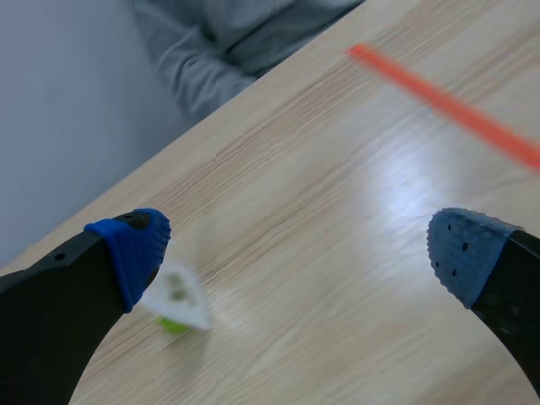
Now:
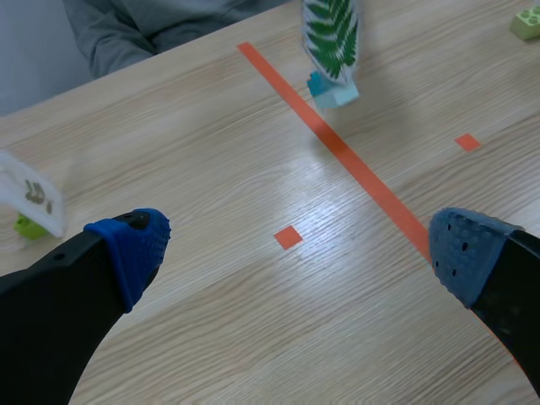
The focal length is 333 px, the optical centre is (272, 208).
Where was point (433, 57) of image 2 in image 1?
out of view
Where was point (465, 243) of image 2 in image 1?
on the gripper
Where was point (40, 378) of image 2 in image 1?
on the gripper
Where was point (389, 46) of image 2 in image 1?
out of view
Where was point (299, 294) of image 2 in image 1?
out of view
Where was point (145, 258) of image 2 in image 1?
on the gripper
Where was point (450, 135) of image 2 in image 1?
out of view
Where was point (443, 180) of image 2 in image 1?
out of view
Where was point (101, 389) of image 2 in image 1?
out of view
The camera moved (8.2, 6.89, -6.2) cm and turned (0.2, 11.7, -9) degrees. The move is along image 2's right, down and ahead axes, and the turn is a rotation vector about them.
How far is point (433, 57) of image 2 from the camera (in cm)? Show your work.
Same point in image 1: out of view, so can't triangulate
Estimated depth ≈ 40.0 cm
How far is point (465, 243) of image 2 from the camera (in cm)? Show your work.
Same point in image 1: it moves with the camera, so can't triangulate
Estimated depth ≈ 9.2 cm
